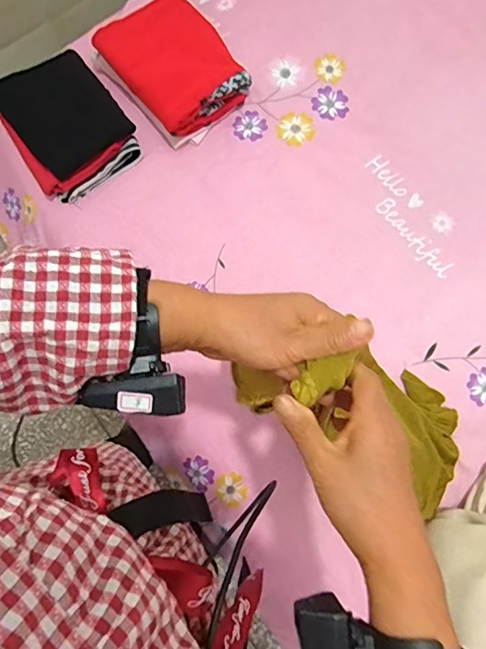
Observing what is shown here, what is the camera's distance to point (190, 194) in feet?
2.75

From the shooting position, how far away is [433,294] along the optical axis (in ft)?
2.59

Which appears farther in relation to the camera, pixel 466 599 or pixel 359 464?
pixel 466 599

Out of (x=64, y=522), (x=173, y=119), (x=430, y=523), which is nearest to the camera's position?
(x=64, y=522)

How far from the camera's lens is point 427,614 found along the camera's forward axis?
285 millimetres

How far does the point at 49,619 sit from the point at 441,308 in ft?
2.38

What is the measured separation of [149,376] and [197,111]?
0.60 meters

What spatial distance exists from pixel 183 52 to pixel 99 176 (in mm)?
255

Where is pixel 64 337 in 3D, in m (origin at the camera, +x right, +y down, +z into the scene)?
(-0.110, 0.007, 0.294)

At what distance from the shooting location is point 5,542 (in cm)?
22.2

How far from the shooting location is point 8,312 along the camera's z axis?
283 mm

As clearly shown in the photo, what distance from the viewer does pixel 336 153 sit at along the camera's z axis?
84.8 centimetres

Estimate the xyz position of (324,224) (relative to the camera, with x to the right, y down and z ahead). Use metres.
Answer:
(0.142, -0.176, 0.830)

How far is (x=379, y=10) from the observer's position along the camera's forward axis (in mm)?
885

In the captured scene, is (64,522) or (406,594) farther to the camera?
(406,594)

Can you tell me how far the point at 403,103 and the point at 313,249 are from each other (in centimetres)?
32.5

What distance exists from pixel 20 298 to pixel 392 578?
10.99 inches

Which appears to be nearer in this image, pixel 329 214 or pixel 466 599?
pixel 466 599

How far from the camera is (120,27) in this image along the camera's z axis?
80.7 cm

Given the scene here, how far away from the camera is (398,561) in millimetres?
296

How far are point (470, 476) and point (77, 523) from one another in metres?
0.65

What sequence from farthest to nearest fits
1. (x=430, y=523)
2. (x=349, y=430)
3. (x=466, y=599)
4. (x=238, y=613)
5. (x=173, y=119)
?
(x=173, y=119) > (x=430, y=523) > (x=466, y=599) > (x=238, y=613) > (x=349, y=430)

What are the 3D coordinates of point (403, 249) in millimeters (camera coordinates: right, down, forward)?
(272, -129, 811)
